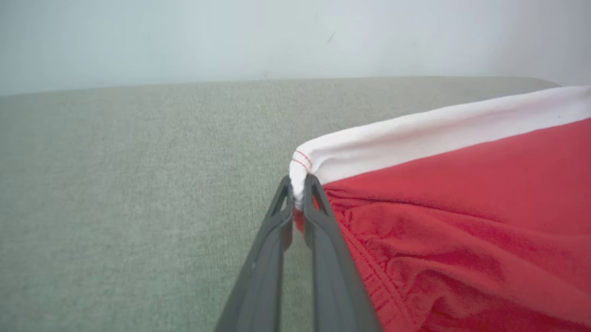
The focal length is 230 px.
Q: Estimate how far from the lens the spot at pixel (109, 176) is. No need to be exact.
A: Approximately 161 mm
Q: Where along the depth axis is the spot at pixel (233, 126), counting from the camera? No need to be exact.
A: Approximately 209 mm
Q: For this image, determine the depth of the spot at pixel (360, 113). No need to be exact.
A: Approximately 239 mm
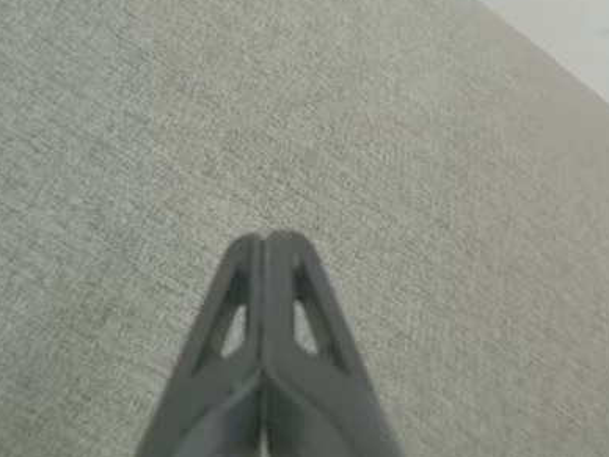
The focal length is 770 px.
Q: Estimate how far from the lens the spot at pixel (71, 186) is. No need to be exact.
A: Approximately 181 mm
Q: Where along the depth axis is the spot at pixel (579, 329), counting from the camera? No need to be exact.
A: Approximately 272 mm
Q: For this image, determine the depth of the spot at pixel (36, 41). No need to be exact.
A: Approximately 199 mm
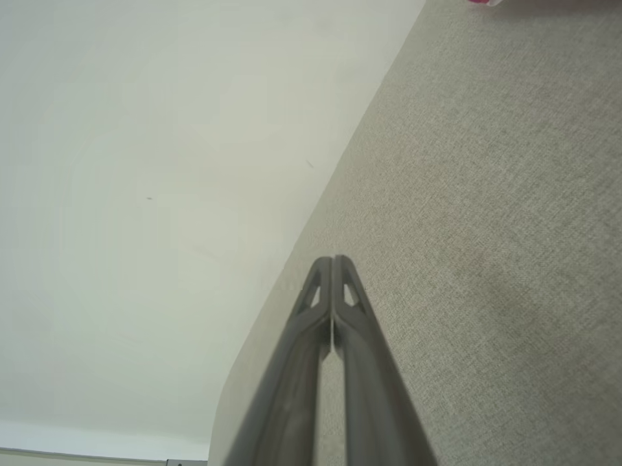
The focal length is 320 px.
Q: Estimate how far from the lens the spot at pixel (448, 347) is. No need to be exact.
A: Approximately 175 mm
Q: Where along the depth axis is the spot at pixel (504, 426), counting from the camera? No need to be exact.
A: Approximately 131 mm
Q: For this image, determine the depth of the spot at pixel (587, 241). No need to be exact.
A: Approximately 126 mm
